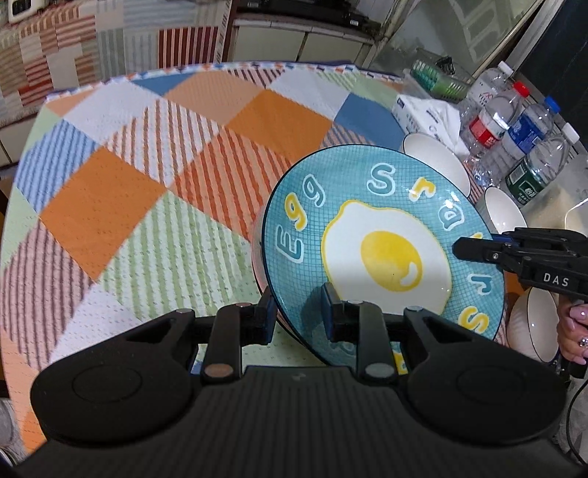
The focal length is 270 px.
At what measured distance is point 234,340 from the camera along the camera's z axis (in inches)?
2.98

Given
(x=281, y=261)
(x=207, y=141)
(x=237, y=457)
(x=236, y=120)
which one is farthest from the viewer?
(x=236, y=120)

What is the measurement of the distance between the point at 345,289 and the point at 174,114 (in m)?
0.31

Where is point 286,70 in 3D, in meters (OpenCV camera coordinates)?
(-0.019, -0.288, 0.447)

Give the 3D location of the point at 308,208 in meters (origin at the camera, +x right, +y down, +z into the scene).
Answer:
(0.008, -0.012, 0.182)

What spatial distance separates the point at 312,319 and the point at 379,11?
157.1 cm

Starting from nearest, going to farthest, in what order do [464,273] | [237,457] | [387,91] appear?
[237,457] < [464,273] < [387,91]

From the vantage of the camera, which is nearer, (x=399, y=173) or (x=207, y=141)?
(x=399, y=173)

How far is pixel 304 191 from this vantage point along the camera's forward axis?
0.592 feet

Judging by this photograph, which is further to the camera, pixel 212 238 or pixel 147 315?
pixel 212 238

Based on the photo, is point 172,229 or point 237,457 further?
point 172,229

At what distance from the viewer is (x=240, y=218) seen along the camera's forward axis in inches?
10.78

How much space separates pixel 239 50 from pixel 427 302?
1.22 meters

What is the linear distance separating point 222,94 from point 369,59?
110.8 cm

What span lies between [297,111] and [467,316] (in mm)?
347

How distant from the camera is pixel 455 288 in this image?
0.18 meters

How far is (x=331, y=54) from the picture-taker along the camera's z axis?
3.827 feet

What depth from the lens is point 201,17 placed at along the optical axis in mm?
790

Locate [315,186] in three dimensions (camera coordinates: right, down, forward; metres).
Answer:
(0.012, -0.027, 0.187)

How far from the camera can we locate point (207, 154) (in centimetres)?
30.3

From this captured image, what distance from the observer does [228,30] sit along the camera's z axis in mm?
893

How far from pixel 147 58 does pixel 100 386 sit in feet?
4.02

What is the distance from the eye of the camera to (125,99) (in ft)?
1.04
